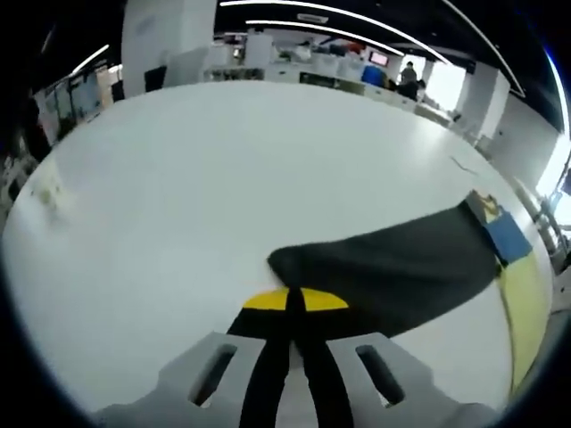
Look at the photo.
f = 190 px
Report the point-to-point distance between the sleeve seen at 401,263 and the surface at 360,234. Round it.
approx. 2 inches
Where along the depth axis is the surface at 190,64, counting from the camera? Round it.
approx. 29 inches
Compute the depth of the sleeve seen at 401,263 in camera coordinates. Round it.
approx. 6 inches
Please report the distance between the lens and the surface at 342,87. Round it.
approx. 95 inches
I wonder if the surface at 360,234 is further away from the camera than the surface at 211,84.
nope
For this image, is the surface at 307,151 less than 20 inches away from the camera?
yep
